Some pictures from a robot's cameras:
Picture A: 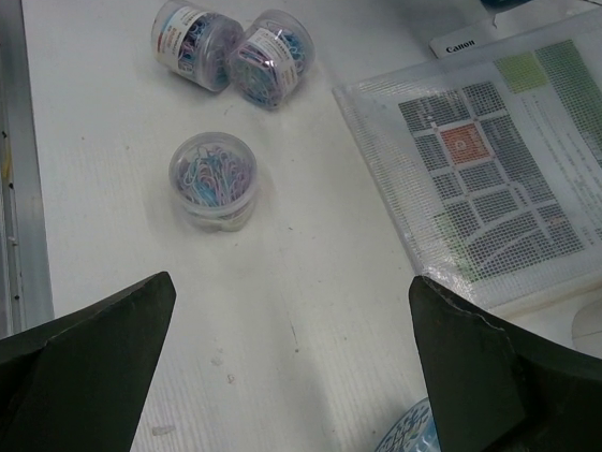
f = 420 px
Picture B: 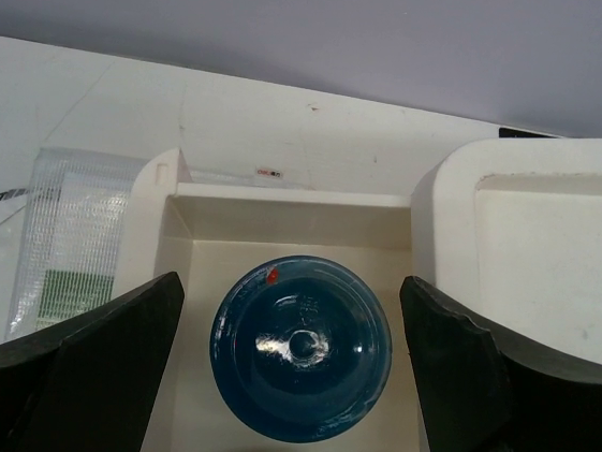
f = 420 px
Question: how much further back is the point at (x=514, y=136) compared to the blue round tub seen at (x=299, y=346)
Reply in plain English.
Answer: Seen from the camera, the point at (x=514, y=136) lies further off than the blue round tub seen at (x=299, y=346) by about 313mm.

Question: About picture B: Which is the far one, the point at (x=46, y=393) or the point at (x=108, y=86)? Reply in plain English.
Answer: Given the point at (x=46, y=393) and the point at (x=108, y=86), the farther one from the lens is the point at (x=108, y=86).

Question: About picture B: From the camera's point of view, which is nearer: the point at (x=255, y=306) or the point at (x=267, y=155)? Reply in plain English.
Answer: Comparing how far the point at (x=255, y=306) and the point at (x=267, y=155) are from the camera, the nearer is the point at (x=255, y=306).

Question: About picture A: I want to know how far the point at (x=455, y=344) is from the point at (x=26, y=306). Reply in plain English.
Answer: In the real scene, the point at (x=455, y=344) and the point at (x=26, y=306) are separated by 300mm, point to point.

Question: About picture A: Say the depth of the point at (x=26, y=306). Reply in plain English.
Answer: The distance from the camera to the point at (x=26, y=306) is 294mm.

